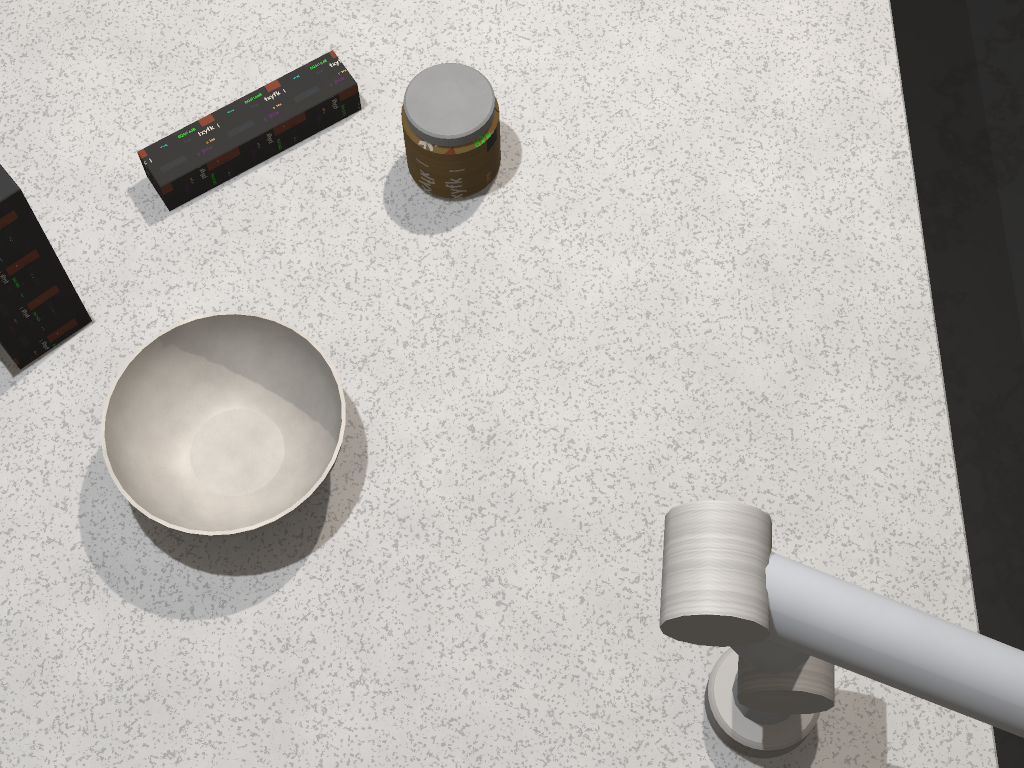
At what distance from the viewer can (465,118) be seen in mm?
1315

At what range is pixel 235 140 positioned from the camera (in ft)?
4.507

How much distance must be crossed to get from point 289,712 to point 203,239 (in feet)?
1.378

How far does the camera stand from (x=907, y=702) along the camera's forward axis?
1.202 m

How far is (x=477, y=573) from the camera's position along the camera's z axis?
1.249m

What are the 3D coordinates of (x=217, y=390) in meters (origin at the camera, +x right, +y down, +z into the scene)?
(-0.239, 0.005, 1.307)

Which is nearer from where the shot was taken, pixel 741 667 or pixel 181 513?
pixel 741 667

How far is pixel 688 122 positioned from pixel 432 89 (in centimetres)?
24.1

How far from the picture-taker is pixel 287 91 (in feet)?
4.575

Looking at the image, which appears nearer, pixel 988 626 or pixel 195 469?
pixel 195 469

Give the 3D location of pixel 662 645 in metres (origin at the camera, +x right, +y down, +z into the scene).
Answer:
(0.114, 0.198, 1.223)

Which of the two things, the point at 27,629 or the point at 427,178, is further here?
the point at 427,178

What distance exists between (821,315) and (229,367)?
1.606 feet

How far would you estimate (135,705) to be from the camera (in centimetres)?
120.8

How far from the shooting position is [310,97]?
1.392 m

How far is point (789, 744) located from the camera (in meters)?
1.157
